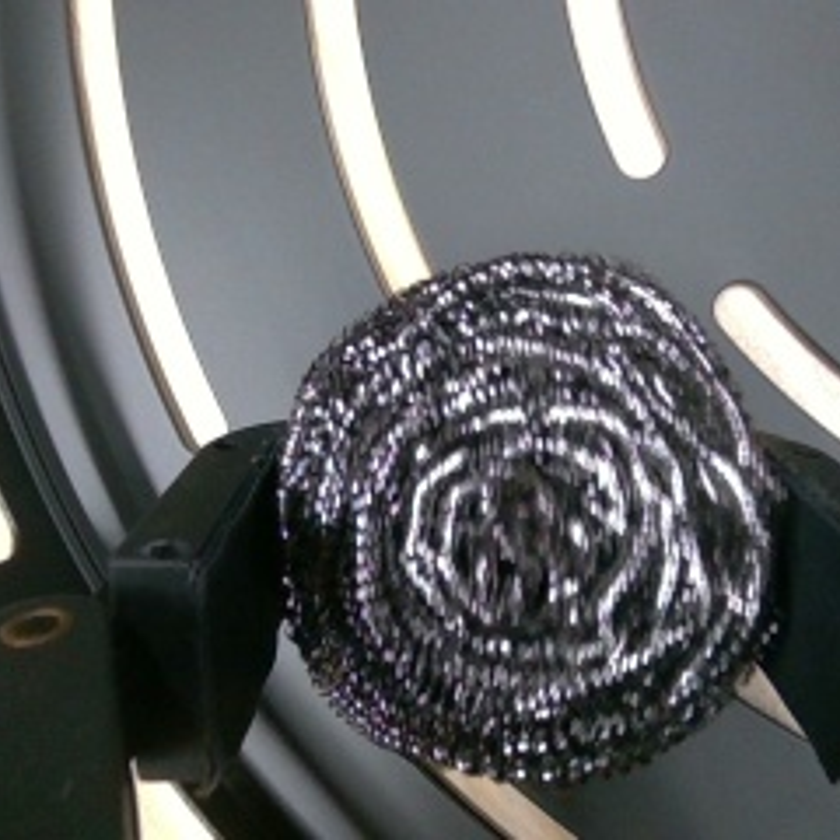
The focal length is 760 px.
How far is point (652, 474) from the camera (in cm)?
6.4
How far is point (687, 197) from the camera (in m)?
0.115
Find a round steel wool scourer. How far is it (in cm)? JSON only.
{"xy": [530, 488], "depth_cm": 6.5}
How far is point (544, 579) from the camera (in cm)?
6.4
